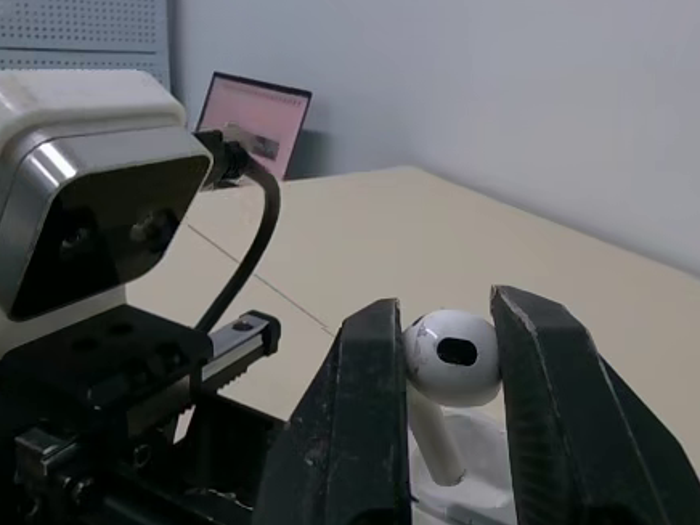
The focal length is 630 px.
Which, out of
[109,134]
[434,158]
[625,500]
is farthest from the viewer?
[434,158]

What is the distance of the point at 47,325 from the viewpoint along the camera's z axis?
150 mm

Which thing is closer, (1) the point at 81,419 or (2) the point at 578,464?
(2) the point at 578,464

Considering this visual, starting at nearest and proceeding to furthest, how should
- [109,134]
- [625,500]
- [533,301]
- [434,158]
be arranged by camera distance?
[625,500]
[533,301]
[109,134]
[434,158]

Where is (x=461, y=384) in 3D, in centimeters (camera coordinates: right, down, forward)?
(1.7, 1.8, 9.3)

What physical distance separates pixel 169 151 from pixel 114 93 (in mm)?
15

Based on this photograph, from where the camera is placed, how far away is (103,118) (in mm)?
127

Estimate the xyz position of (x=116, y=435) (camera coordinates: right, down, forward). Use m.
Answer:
(-0.049, 0.036, 0.136)

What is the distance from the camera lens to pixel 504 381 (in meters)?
0.09

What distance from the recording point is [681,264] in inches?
26.74

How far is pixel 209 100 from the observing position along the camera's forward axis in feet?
3.75

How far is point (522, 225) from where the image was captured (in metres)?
0.72

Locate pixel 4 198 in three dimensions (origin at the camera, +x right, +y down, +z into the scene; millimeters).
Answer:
(-63, -12, 119)

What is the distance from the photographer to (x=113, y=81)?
13.3 centimetres

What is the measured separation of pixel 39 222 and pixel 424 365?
2.95 inches

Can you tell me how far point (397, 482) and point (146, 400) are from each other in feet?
0.31

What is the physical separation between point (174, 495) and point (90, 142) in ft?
0.23

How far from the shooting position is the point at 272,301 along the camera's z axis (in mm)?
503

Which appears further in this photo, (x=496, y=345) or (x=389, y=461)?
(x=496, y=345)

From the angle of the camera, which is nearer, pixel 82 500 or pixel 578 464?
pixel 578 464

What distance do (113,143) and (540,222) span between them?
674 millimetres

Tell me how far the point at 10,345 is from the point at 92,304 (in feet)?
0.06

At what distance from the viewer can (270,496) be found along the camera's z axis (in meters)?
0.06
